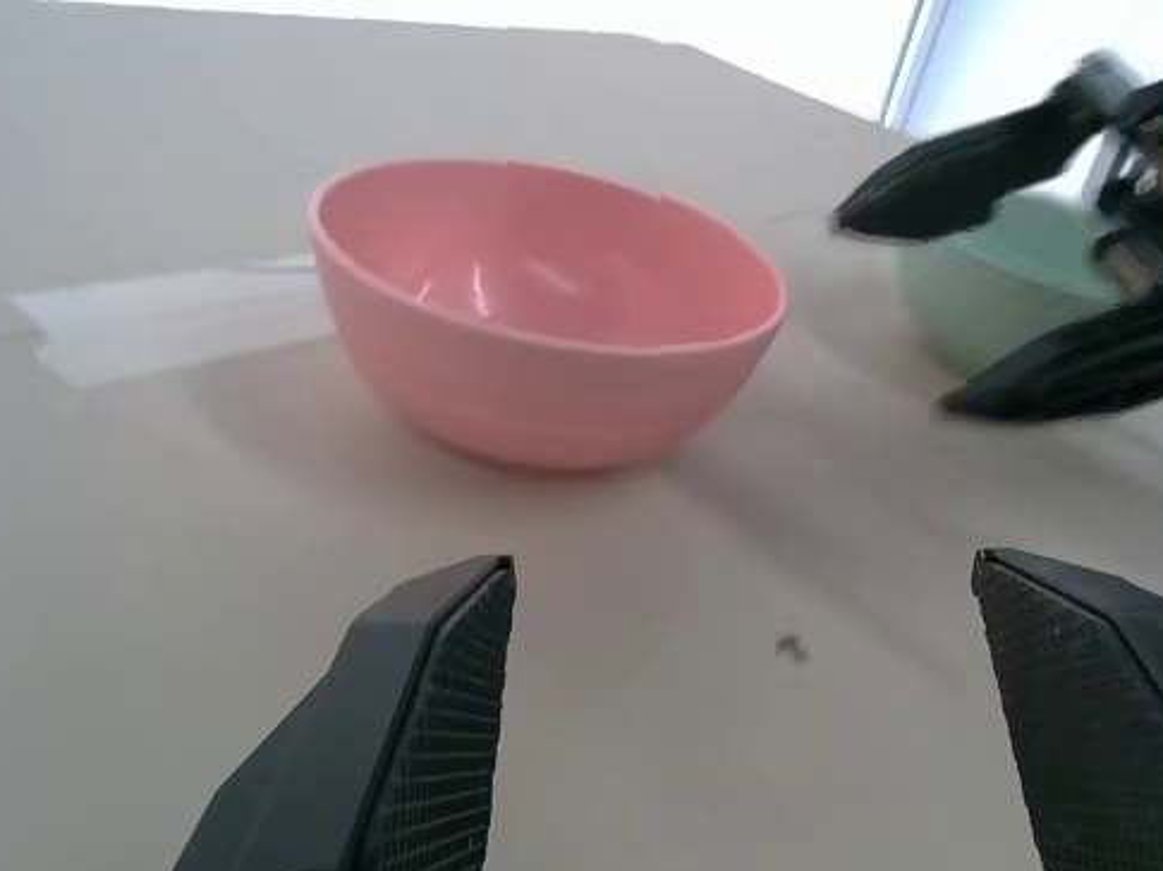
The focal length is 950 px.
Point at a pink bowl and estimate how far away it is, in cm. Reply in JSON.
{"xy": [544, 307], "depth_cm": 33.8}
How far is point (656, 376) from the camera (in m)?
0.24
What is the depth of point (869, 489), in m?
0.33
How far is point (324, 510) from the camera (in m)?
0.27
